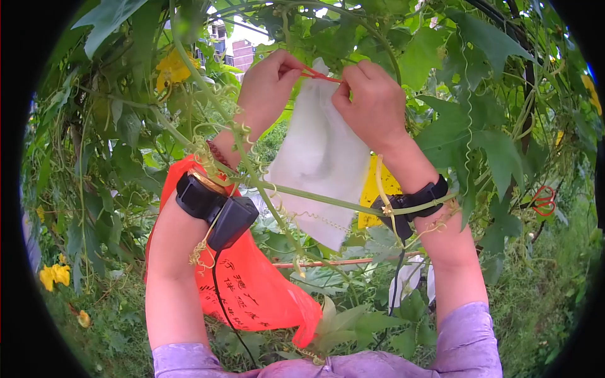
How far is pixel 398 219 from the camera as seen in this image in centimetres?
22.8

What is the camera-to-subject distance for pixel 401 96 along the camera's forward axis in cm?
18.6

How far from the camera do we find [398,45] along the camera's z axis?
0.255 meters

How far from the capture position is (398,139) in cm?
20.0

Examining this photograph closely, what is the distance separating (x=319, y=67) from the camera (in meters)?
0.220

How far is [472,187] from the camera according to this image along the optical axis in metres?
0.180

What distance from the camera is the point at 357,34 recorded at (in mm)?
240

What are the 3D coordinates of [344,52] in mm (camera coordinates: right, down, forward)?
(43, -202, 243)

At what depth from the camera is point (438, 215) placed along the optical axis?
0.203m

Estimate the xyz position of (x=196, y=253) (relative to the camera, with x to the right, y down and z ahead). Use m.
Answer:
(-0.133, 0.077, 0.177)

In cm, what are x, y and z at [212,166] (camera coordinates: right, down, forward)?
(-8.3, -1.5, 14.0)

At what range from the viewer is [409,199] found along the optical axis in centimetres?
22.5
